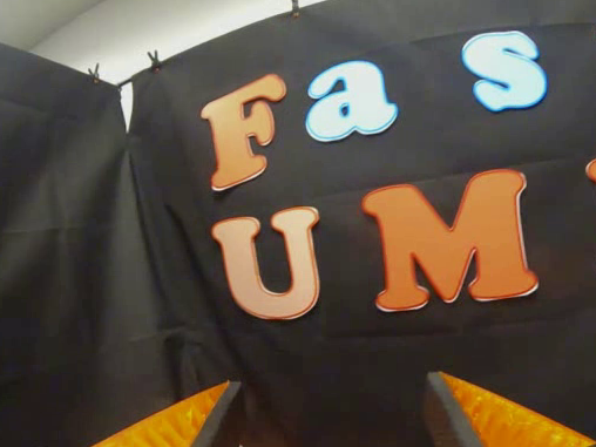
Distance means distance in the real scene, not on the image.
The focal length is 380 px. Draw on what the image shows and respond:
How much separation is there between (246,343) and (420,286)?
506 millimetres

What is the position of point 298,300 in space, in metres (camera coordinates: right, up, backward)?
(-0.001, -0.215, -0.903)

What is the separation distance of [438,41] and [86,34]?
1.998m

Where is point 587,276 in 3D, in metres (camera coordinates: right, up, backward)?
(0.626, -0.136, -0.640)

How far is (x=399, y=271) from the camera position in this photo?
31.90 inches

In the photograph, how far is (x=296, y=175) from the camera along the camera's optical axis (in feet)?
3.014

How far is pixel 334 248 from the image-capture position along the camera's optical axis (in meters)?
0.873

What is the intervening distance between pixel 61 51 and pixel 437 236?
2459 millimetres

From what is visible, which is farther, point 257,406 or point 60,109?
point 257,406

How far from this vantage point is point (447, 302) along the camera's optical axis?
0.770 metres

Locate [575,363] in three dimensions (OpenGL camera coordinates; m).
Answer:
(0.631, -0.378, -0.639)

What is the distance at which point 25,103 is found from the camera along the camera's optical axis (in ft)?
2.336

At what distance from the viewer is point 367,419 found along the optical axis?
858 millimetres

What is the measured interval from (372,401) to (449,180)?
2.141 feet

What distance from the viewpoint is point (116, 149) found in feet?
3.394

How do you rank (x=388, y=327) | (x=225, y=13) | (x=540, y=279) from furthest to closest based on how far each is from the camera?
(x=225, y=13)
(x=388, y=327)
(x=540, y=279)

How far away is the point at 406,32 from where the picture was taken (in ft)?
2.701

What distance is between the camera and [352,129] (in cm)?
86.8

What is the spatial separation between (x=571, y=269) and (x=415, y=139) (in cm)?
49.2

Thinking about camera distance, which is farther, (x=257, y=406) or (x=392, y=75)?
(x=257, y=406)

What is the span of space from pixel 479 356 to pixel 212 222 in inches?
30.64

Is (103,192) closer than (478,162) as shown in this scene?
No

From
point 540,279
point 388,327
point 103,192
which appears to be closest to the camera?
point 540,279
